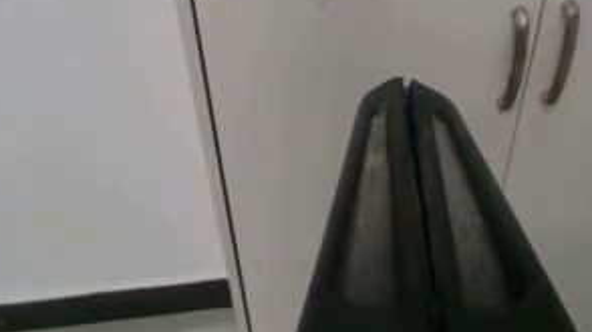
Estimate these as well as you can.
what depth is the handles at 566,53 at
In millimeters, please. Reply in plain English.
From where the picture was taken, the handles at 566,53 is about 437 mm away.
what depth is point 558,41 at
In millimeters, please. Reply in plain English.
From where the picture was taken, point 558,41 is about 439 mm away.
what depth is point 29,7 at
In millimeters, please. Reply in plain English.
From where the picture was taken, point 29,7 is about 679 mm away.
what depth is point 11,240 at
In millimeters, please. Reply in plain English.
From where the picture was taken, point 11,240 is about 908 mm away.
